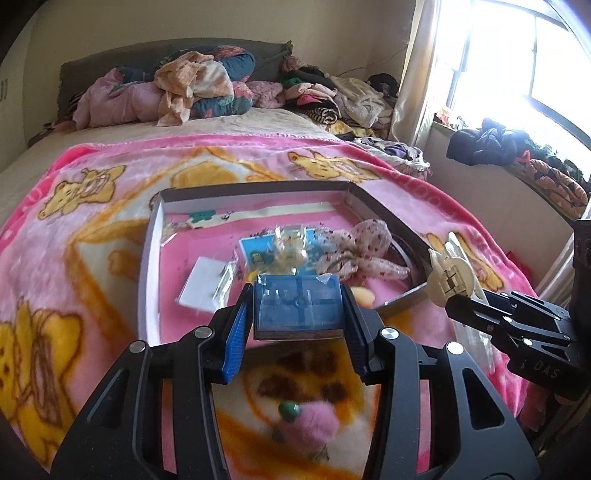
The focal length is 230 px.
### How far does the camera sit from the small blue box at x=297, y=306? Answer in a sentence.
I'd say 99 millimeters.

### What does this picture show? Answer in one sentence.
A black gripper holds a small blue box over a tray of hair accessories and other small items on a bed, with piles of clothes behind it and a bright window to the right.

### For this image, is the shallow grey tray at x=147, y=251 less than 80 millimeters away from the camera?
no

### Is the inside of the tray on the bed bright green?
No, it's pink.

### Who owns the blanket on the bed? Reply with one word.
Unknown

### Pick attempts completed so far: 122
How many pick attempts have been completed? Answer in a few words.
122 pick attempts

